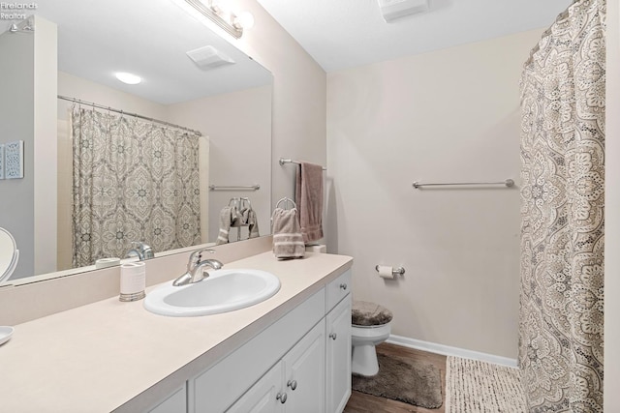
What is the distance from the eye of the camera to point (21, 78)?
2.56ft

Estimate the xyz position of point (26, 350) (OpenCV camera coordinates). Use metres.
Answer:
(-0.62, 0.32, 0.63)

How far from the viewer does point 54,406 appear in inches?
17.9

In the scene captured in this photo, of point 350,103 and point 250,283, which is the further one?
point 350,103

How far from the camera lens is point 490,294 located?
1983 millimetres

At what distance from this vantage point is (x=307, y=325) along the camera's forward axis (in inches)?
43.1

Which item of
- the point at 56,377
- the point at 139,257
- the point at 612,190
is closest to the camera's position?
the point at 56,377

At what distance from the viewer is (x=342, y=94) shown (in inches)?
96.0

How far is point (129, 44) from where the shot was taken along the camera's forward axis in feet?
3.51

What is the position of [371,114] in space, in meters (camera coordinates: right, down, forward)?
(0.50, -0.75, 2.32)

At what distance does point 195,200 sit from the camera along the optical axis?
1.34 m

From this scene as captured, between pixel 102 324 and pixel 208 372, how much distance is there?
0.35 metres

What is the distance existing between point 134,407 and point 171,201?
0.89m

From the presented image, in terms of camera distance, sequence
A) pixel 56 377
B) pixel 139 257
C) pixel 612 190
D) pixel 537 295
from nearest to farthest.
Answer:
pixel 56 377 → pixel 612 190 → pixel 139 257 → pixel 537 295

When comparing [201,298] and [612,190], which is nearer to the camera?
[612,190]

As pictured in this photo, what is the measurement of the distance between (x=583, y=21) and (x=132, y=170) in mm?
1749

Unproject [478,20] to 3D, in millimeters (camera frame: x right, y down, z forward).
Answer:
(1041, -1152, 1771)

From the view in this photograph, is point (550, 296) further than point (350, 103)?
No

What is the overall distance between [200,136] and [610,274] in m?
1.53

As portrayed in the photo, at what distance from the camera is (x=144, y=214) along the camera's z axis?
1116 millimetres

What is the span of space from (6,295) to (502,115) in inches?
100

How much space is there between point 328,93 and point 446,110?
0.97m

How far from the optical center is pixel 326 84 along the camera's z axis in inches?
98.6
